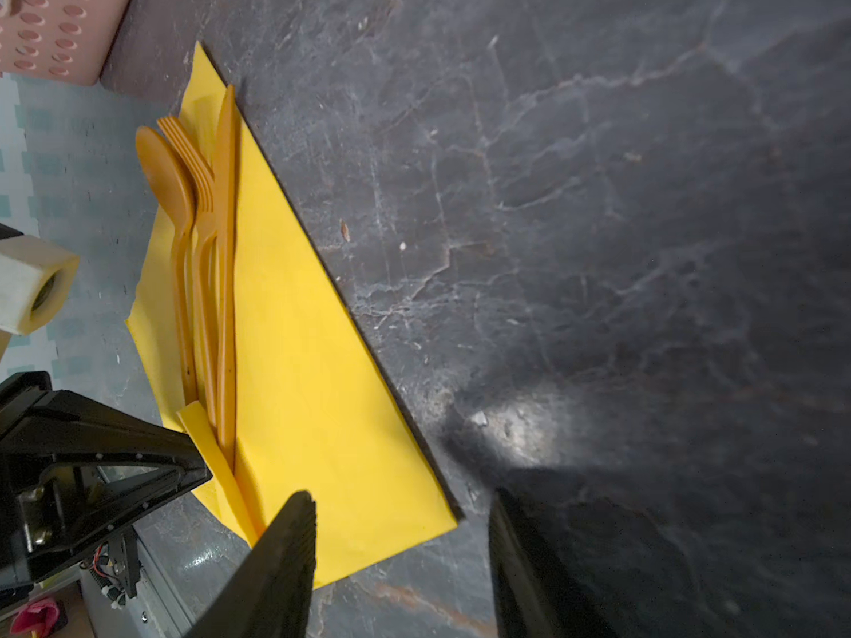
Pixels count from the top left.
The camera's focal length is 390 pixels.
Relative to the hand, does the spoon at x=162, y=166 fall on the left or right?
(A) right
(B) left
(B)
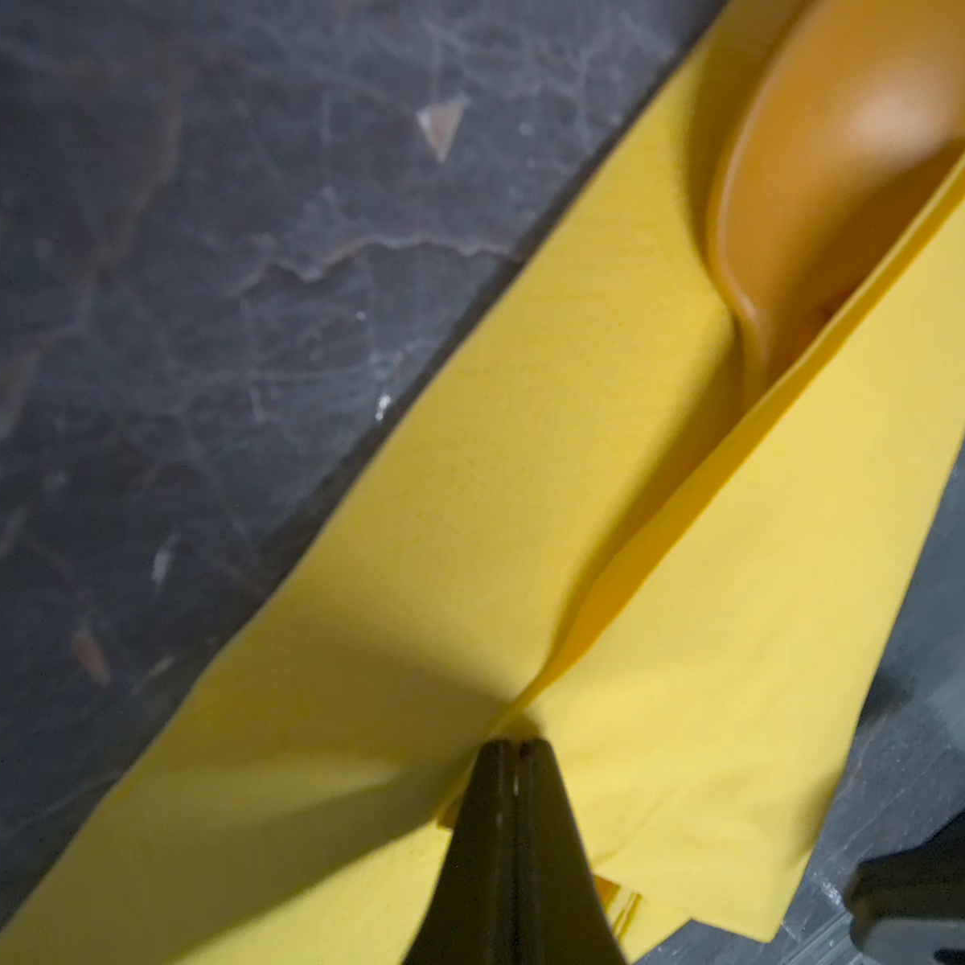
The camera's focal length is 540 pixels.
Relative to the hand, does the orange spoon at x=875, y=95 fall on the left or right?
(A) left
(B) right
(B)
